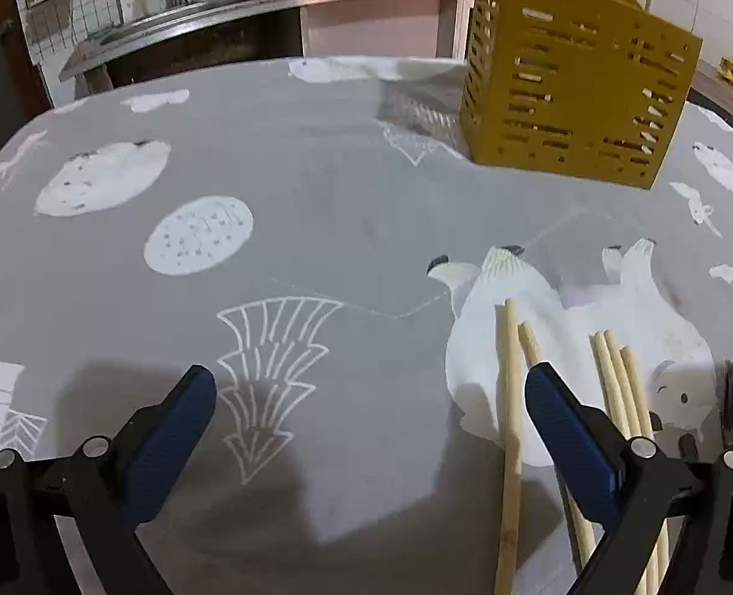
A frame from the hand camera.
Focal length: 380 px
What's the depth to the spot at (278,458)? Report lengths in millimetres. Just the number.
120
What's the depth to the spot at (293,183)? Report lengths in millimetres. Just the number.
210
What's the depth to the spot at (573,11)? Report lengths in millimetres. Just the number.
139
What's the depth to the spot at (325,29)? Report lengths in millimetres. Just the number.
837
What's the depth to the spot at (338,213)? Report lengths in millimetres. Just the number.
194
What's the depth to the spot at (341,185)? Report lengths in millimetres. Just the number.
209
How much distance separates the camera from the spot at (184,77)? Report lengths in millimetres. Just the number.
329
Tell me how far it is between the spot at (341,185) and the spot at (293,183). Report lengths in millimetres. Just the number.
28
